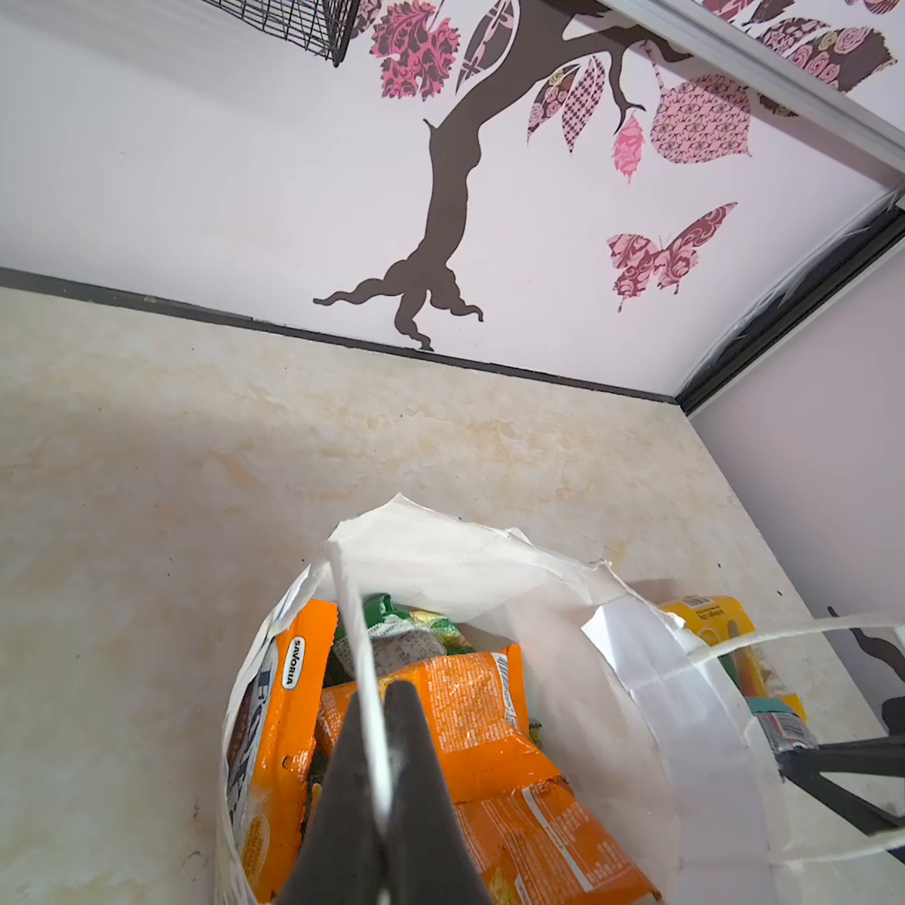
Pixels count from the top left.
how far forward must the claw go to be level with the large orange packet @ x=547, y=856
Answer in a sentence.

Depth-wise, along the approach, the large orange packet @ x=547, y=856 lies in front of the fingers by 6.2 cm.

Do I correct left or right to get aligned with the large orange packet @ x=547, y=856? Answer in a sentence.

In the photo, the large orange packet @ x=547, y=856 is found to the right of the gripper.

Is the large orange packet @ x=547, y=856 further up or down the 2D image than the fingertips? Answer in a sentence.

The large orange packet @ x=547, y=856 is further down in the 2D image.

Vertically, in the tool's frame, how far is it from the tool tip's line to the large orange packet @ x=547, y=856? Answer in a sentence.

Aligning the fingers with the large orange packet @ x=547, y=856, as seen in the wrist camera, takes a vertical move of 17.7 cm down.

